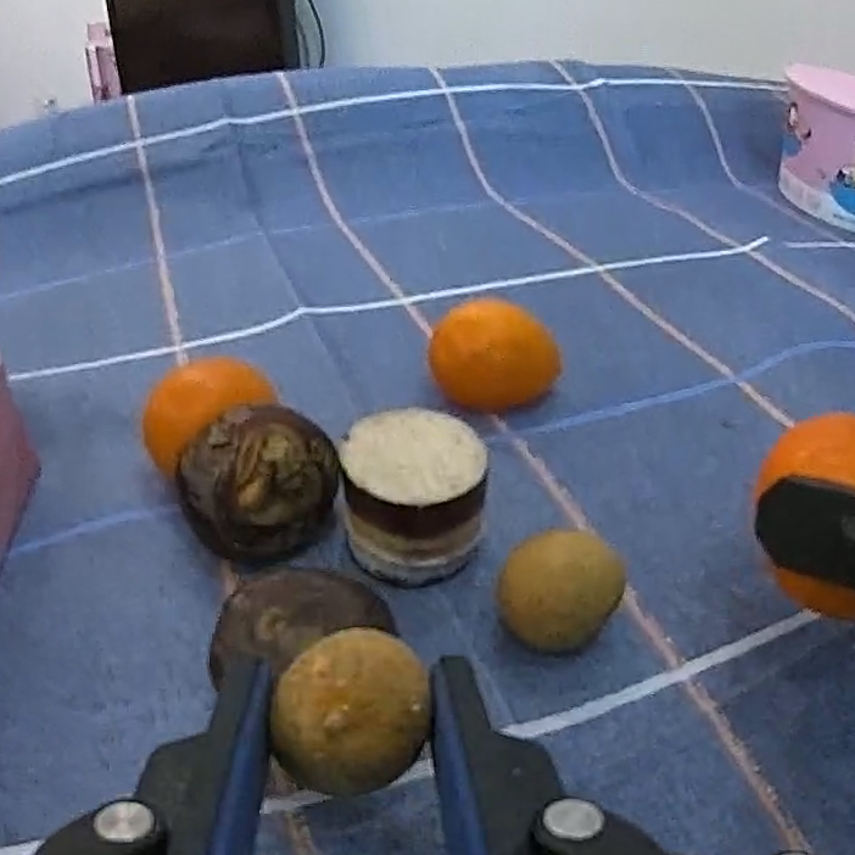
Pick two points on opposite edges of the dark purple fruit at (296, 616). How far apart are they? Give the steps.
Real size ~ 3.5 cm
Edges: (212, 637), (381, 596)
Size in pixels = sqrt((381 - 212)**2 + (637 - 596)**2) = 174 px
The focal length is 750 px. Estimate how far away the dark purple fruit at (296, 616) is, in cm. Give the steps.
Distance from the camera = focal length * real size / size in pixels = 750 * 3.5 / 174 = 15.1 cm
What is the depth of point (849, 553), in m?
0.109
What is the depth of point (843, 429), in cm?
13.3
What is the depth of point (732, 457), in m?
0.203
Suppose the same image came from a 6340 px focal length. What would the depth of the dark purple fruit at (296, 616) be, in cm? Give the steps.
Distance from the camera = focal length * real size / size in pixels = 6340 * 3.5 / 174 = 127.5 cm
